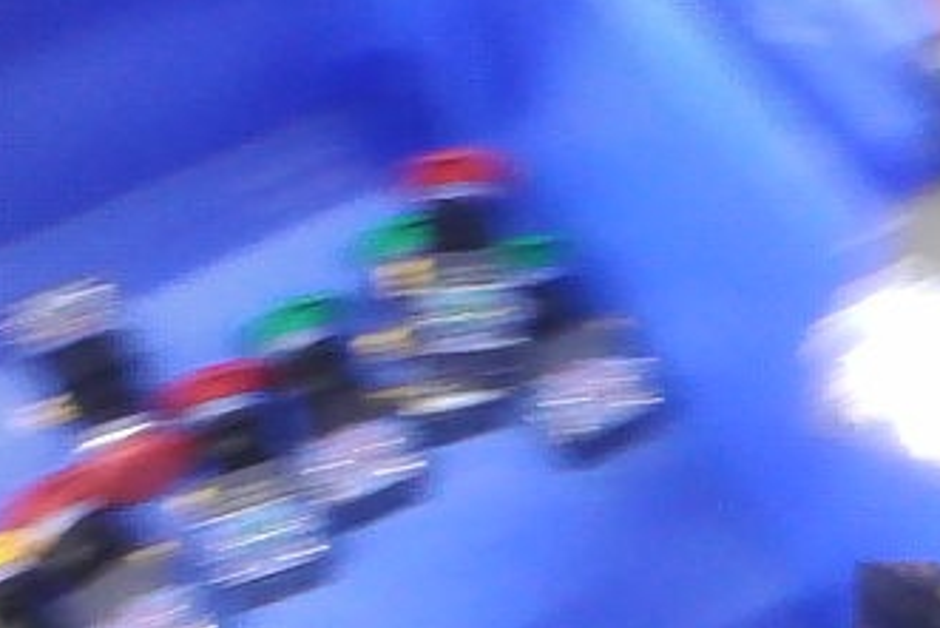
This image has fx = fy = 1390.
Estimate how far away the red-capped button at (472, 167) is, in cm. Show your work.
Real span ≈ 3.7 cm
Opposite edges: (403, 173), (511, 164)
Apparent span = √((511 - 403)² + (173 - 164)²) = 108 px
Distance from the camera = focal length × real span / apparent span = 1390 × 3.7 / 108 = 47.6 cm
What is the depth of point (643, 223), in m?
0.425
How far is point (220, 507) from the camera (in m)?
0.447
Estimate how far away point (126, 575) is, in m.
0.436
